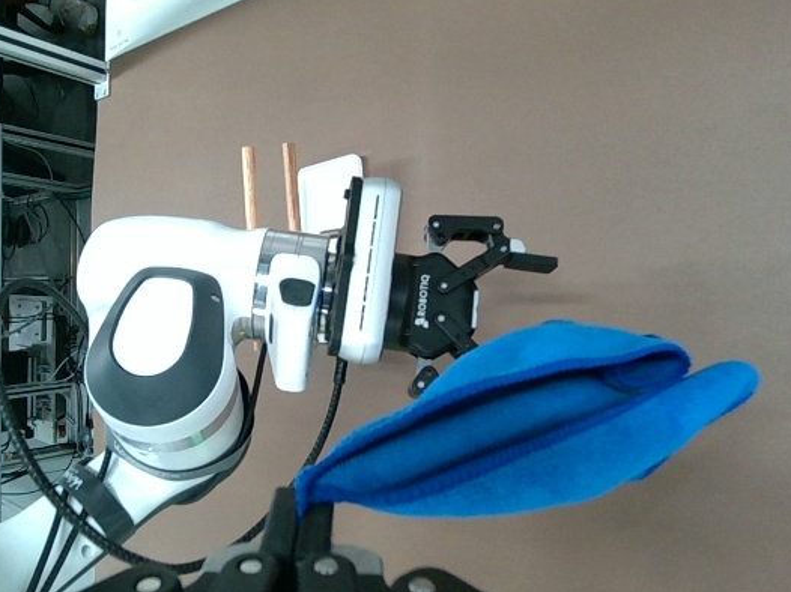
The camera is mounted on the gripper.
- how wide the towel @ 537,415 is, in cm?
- 5.8 cm
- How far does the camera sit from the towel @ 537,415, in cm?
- 18.8 cm
